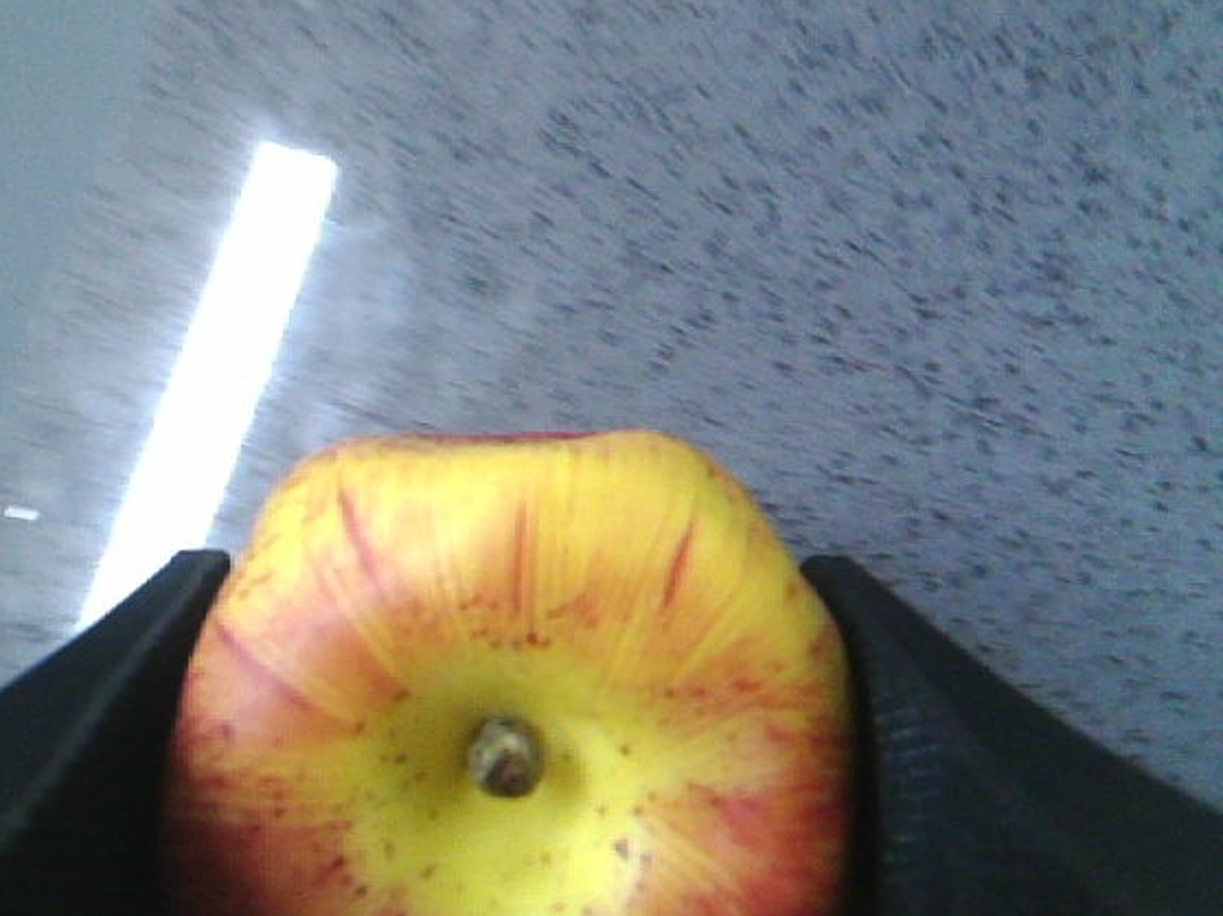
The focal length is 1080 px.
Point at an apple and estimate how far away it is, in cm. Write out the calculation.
Position in the image: (513, 680)
Endpoints: (187, 677), (847, 677)
Apparent span = 847 − 187 = 660 px
True span ≈ 6.1 cm
Distance = focal length × true span ÷ apparent span = 1080 × 6.1 ÷ 660 = 10.0 cm
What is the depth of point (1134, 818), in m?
0.070
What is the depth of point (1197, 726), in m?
0.211
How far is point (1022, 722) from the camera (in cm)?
8.4
